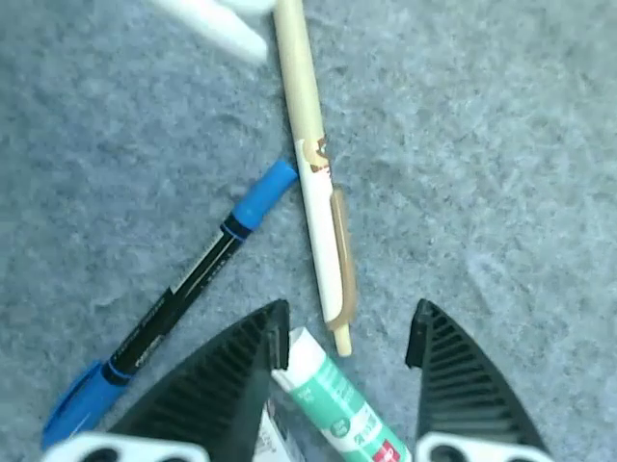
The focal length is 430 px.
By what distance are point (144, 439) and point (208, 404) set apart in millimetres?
14

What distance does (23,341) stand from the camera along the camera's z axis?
0.17 metres

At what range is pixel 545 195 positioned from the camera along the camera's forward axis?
0.523 feet

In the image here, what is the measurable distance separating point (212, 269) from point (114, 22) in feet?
0.30

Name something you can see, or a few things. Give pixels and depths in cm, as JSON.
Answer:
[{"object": "blue pen", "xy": [178, 294], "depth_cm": 15.6}, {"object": "beige pen", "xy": [313, 164], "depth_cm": 14.7}, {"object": "green-and-white tube", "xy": [337, 405], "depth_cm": 14.9}]

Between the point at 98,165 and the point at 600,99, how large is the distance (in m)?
0.18

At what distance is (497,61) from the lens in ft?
0.51

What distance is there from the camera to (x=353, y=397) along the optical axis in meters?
0.15

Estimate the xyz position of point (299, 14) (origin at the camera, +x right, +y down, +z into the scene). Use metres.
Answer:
(-0.007, -0.073, 0.148)

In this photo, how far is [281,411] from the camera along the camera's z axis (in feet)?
0.55

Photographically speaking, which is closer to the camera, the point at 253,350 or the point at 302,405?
the point at 253,350

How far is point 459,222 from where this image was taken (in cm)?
16.0

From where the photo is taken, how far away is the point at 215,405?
8.7cm

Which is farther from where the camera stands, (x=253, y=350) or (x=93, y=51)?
(x=93, y=51)

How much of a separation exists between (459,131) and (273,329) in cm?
9.8

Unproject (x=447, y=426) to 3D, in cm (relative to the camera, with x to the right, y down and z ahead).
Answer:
(2.4, 3.6, 8.0)

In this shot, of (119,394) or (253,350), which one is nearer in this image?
(253,350)

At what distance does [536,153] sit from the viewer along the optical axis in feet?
0.52
